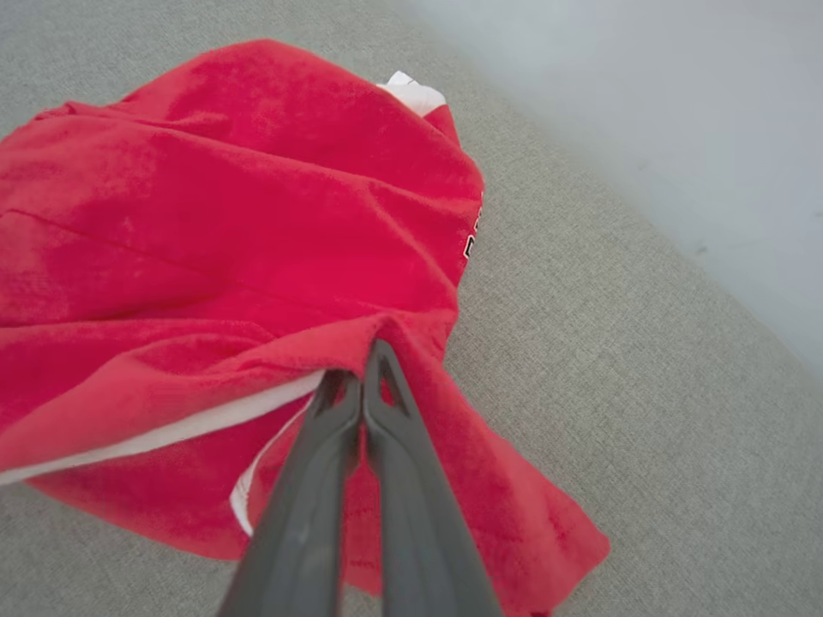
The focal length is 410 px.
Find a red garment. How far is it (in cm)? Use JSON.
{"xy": [168, 258], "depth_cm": 15.6}
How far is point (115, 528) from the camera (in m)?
0.149
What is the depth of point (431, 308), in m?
0.173
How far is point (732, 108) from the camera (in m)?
0.279
